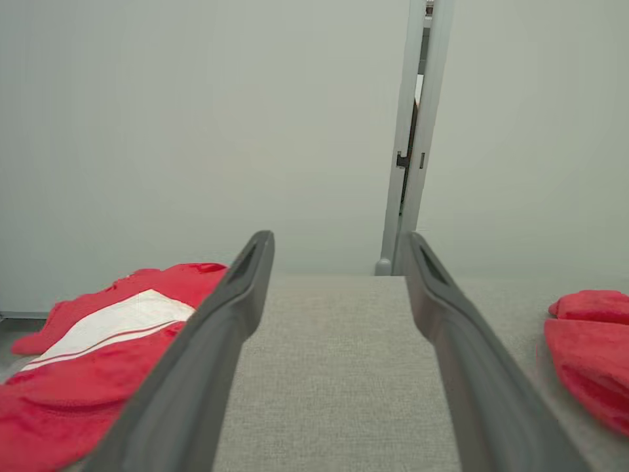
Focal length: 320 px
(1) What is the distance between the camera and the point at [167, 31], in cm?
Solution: 57.4 cm.
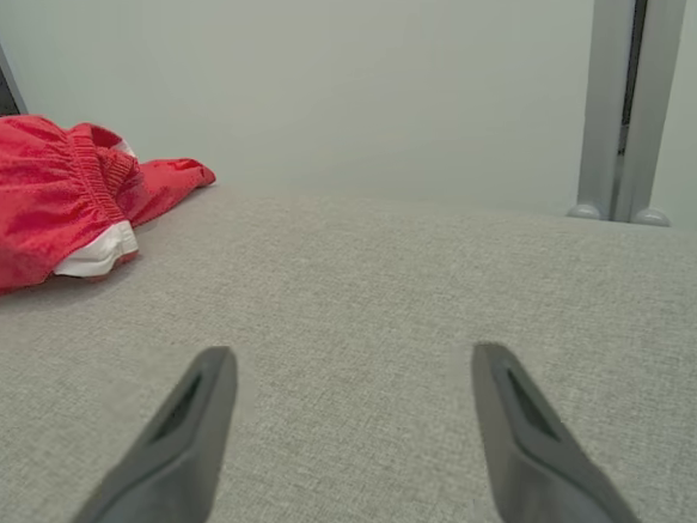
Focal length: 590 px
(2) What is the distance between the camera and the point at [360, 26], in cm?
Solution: 72.0 cm.
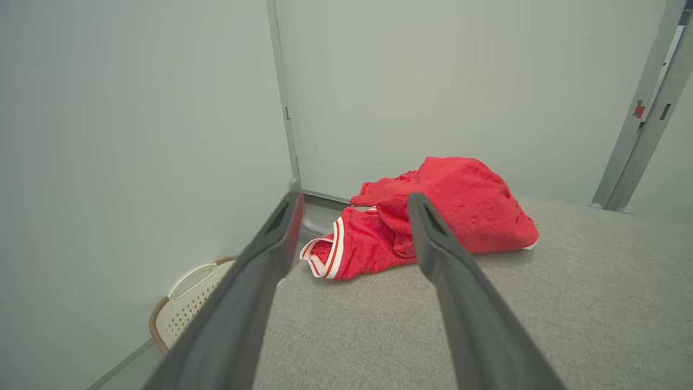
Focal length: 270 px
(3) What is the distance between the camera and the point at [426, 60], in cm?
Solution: 70.3 cm.
